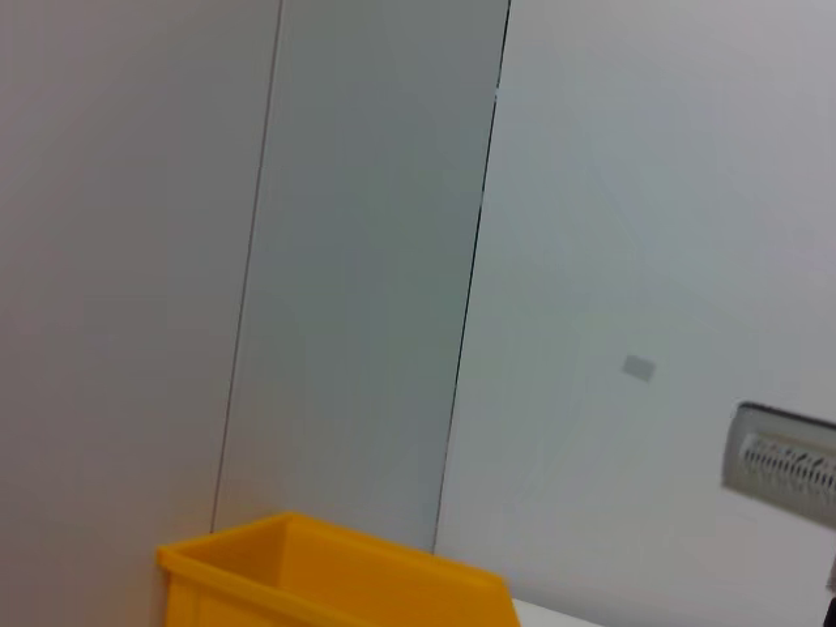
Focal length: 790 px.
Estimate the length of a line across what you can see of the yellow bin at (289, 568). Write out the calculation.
True size: about 20.8 cm
Edge pixels: (166, 570), (478, 570)
Size in pixels = 478 - 166 = 312 px
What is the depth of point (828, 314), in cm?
79.1
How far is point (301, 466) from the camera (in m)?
0.653
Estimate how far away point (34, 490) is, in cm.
42.4
